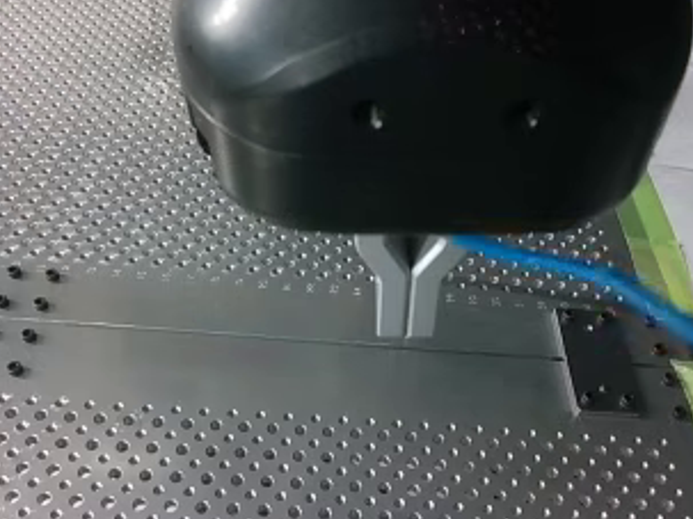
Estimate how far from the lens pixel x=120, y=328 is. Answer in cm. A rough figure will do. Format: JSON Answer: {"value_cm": 54}
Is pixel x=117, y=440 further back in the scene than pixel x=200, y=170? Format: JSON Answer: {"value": false}
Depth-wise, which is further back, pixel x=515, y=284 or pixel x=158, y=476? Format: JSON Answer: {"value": "pixel x=515, y=284"}
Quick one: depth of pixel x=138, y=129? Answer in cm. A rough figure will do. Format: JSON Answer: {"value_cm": 70}
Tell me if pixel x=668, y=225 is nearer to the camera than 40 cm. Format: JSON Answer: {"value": false}
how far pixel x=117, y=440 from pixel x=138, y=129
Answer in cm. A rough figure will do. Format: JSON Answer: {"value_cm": 35}
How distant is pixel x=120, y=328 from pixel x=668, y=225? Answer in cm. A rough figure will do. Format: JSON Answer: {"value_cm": 52}
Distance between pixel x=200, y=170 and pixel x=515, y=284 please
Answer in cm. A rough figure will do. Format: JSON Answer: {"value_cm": 32}
